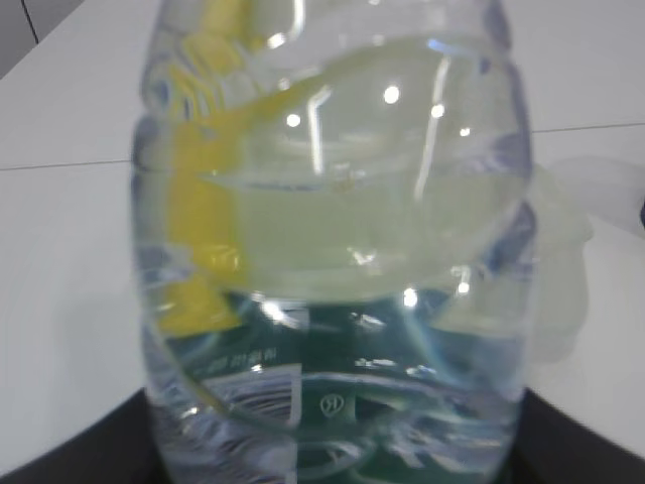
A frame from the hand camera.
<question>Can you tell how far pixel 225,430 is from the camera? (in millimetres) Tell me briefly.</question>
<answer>The z-distance from the camera to pixel 225,430 is 105 mm.</answer>
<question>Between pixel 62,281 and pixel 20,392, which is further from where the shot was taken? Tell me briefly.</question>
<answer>Depth comparison of pixel 20,392 and pixel 62,281: the farther is pixel 62,281.</answer>
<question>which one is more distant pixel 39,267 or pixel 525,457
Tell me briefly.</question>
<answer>Between pixel 39,267 and pixel 525,457, the one lying at greater depth is pixel 39,267.</answer>
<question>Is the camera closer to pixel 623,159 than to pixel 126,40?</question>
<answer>Yep.</answer>
